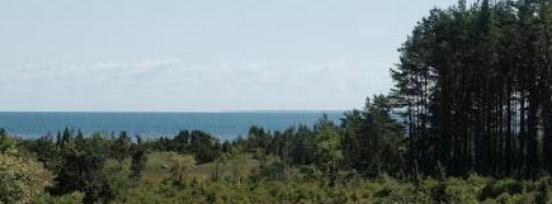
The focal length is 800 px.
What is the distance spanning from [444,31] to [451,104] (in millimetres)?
7156

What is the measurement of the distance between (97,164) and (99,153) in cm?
121

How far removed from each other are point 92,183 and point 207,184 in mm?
7850

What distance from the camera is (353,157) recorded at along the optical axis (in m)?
71.7

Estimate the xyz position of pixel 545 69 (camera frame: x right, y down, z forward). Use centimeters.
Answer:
(1952, -239, 5740)

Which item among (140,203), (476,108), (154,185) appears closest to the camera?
(140,203)

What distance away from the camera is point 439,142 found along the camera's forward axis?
2778 inches

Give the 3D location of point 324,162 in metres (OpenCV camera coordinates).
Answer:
(4.50, 5.63, 74.48)

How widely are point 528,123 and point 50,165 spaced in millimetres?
36182

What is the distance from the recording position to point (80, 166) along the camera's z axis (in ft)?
178

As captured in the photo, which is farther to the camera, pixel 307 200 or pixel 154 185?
pixel 154 185

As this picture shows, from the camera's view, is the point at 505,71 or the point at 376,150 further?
the point at 376,150

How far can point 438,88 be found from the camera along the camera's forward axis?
233 ft

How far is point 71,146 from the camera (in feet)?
183

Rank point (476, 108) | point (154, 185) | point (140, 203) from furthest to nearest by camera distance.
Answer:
point (476, 108), point (154, 185), point (140, 203)

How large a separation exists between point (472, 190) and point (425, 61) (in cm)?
2336

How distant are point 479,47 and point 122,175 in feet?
93.9

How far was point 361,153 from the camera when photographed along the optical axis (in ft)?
241

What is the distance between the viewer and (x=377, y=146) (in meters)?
73.8

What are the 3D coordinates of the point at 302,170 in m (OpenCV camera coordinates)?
(2.21, 5.59, 65.85)

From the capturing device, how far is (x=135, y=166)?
6490 centimetres

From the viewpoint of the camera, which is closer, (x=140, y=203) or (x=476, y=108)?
(x=140, y=203)

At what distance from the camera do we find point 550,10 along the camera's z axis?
53072 millimetres
